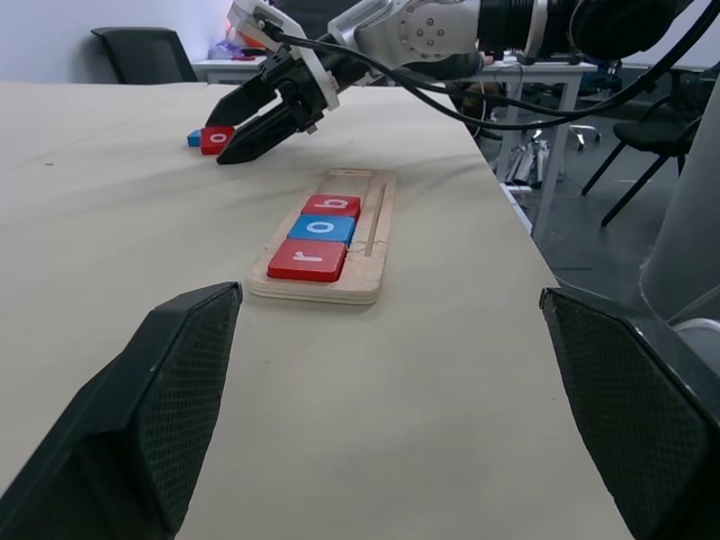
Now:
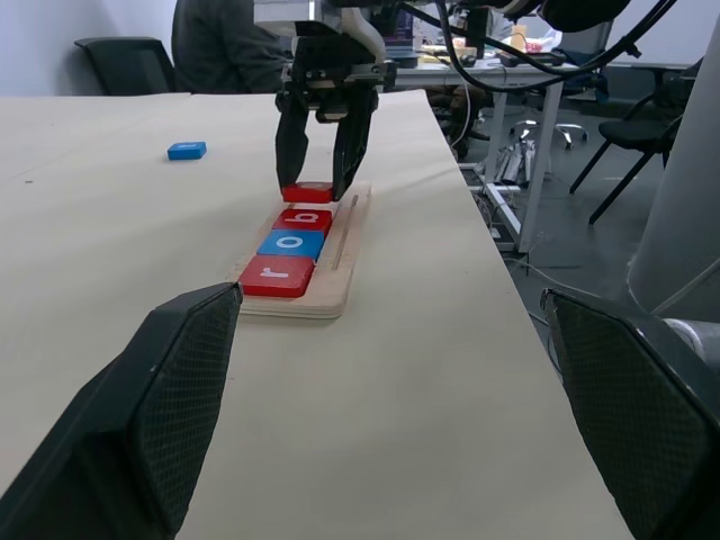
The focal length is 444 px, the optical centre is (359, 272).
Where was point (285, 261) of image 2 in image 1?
[317, 245]
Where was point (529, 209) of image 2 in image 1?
[541, 210]
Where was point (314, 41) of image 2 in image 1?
moved
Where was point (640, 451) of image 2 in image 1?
on the gripper
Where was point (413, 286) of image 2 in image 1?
[449, 275]
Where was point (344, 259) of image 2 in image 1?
[377, 245]
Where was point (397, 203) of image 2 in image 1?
[426, 192]
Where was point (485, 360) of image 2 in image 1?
[531, 351]
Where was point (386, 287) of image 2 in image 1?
[421, 275]
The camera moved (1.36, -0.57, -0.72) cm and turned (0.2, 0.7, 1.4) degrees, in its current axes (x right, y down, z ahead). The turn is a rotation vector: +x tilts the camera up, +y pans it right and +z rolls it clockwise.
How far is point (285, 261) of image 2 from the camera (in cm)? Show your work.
Match in image 1: (317, 245)
Lens distortion: small
Without the rotation = (317, 245) rotated by (-0.2, -0.7, -1.4) degrees = (311, 248)
Parallax in x = 311 - 285 = 26 px
Pixels from centre = 311 - 359 = -48 px
Depth = (focal length * move right - pixels from centre * move ahead) / parallax = (444 * 1.36 - (-48) * (-0.72)) / 26 = (603.84 - 34.56) / 26 = 569.28 / 26 = 21.9 cm
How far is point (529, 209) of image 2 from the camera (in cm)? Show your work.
Match in image 1: (541, 210)
Lens distortion: small
Without the rotation = (541, 210) rotated by (-0.2, -0.7, -1.4) degrees = (533, 208)
Parallax in x = 533 - 529 = 4 px, too small to triangulate
Depth: about 152.9 cm
